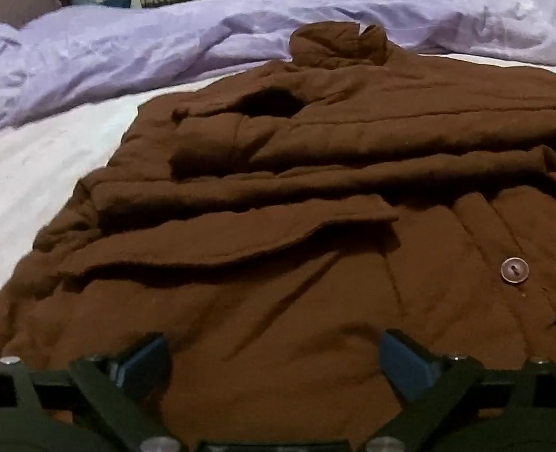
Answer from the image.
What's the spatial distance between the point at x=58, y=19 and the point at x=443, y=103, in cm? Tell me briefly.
I'd say 155.0 cm.
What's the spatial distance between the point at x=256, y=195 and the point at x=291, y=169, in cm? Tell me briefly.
I'd say 2.9 cm.
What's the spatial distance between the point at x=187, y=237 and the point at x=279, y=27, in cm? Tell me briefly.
I'd say 48.0 cm.
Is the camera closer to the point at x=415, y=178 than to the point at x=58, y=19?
Yep
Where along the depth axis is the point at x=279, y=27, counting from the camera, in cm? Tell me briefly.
Roughly 54.3 cm.
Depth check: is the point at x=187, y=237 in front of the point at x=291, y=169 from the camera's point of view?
Yep
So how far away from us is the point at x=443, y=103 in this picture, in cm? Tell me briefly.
Estimated at 23.0 cm.
